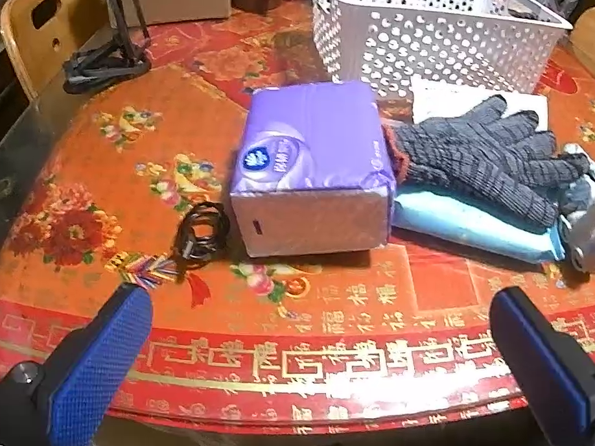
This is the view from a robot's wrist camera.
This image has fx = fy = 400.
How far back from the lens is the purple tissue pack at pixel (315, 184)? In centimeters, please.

23.1 centimeters

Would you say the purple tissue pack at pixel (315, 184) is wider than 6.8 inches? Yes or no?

no

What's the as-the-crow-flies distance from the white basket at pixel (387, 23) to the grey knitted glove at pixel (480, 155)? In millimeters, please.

154 millimeters

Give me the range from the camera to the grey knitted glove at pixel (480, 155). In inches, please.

12.0 inches

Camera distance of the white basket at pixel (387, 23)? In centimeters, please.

35.9 centimeters

